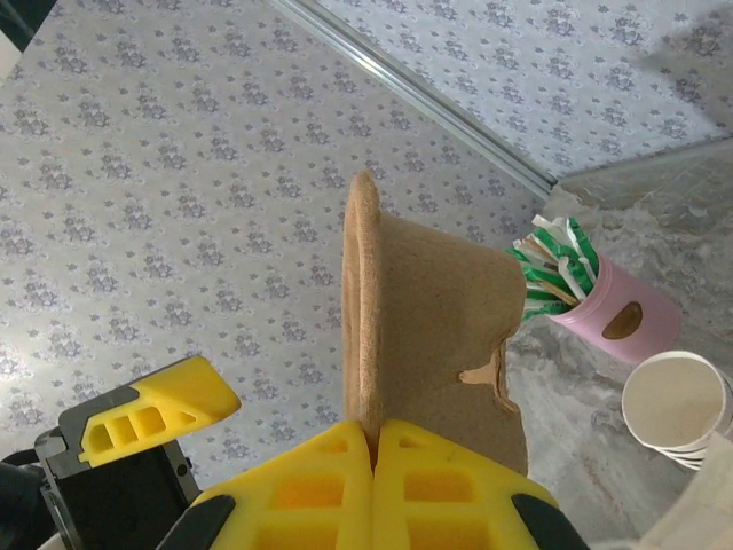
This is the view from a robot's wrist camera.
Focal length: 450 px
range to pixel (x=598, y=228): 78.4 centimetres
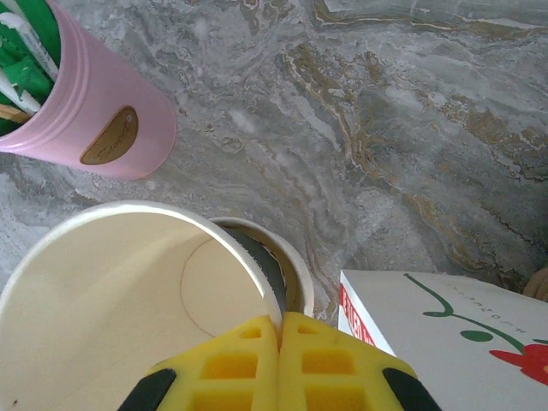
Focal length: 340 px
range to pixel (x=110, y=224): 10.6 centimetres
